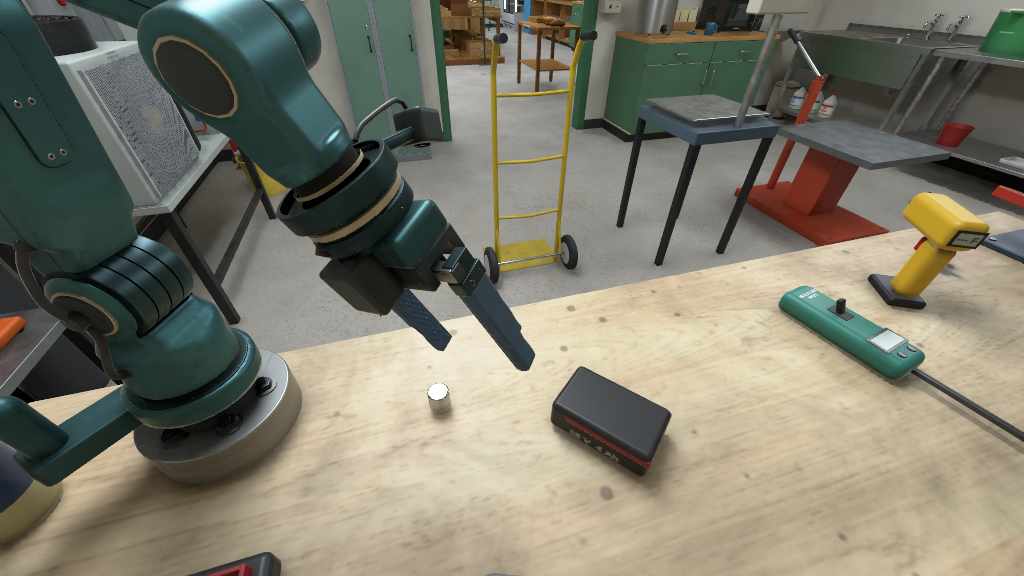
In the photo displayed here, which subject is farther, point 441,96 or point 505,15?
point 505,15

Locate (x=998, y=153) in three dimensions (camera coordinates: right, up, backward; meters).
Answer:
(3.773, 1.043, -2.956)

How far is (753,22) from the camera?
142.23 inches

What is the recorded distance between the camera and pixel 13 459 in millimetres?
348

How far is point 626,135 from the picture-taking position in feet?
12.629

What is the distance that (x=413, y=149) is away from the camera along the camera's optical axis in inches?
133.35

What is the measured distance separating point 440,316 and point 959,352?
1674 millimetres

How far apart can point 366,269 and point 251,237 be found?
2752mm

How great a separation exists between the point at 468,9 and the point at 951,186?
7162 mm

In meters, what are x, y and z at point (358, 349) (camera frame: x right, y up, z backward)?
(-0.217, -0.087, -0.539)

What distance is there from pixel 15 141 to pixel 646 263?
2.303 metres

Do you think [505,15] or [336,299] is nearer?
[336,299]

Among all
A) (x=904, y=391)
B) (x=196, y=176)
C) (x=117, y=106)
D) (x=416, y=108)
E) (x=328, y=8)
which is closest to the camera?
(x=416, y=108)

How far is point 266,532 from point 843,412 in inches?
25.73

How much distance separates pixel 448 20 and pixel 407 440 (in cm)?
1211.1

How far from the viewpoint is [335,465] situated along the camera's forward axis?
412 millimetres

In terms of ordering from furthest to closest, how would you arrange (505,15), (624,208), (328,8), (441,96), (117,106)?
(505,15), (441,96), (328,8), (624,208), (117,106)

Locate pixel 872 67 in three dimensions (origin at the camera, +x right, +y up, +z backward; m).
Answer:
(3.171, 1.940, -3.353)

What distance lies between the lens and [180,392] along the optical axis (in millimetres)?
353

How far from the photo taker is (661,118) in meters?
1.962

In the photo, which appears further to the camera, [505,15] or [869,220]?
[505,15]

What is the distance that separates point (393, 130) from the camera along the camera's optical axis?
324.4 centimetres

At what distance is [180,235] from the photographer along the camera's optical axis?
1.522 metres
